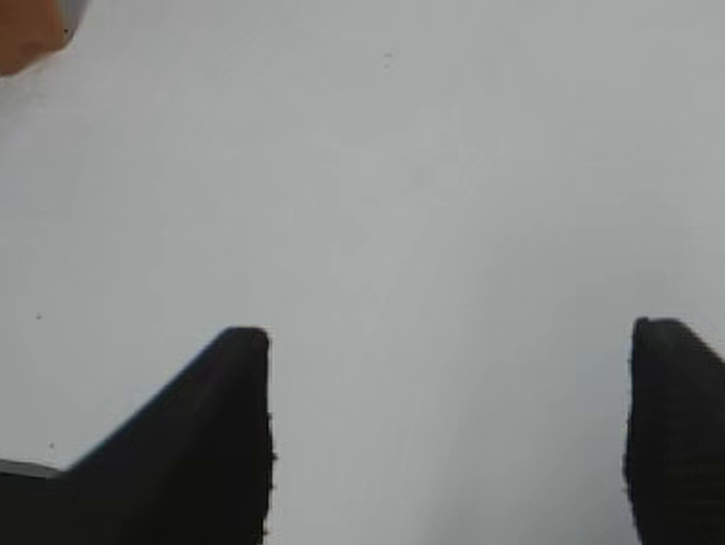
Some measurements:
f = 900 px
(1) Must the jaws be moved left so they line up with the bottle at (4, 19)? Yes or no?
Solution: Yes.
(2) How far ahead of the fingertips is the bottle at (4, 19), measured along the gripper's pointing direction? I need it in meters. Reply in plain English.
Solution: Along the gripper's pointing direction, the bottle at (4, 19) lies ahead of the fingertips by 0.345 meters.
